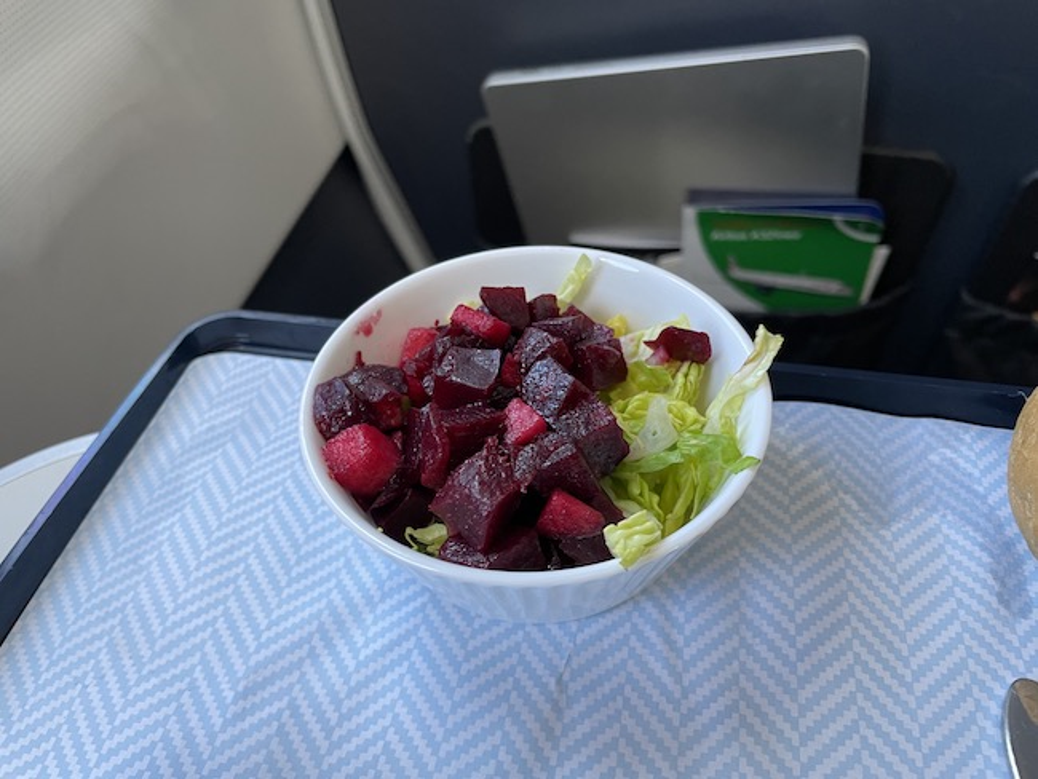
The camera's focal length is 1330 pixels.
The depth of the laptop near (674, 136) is 1.02 m.
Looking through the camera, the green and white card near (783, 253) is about 1.04 m away.
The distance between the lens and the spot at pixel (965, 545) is 0.75 m.
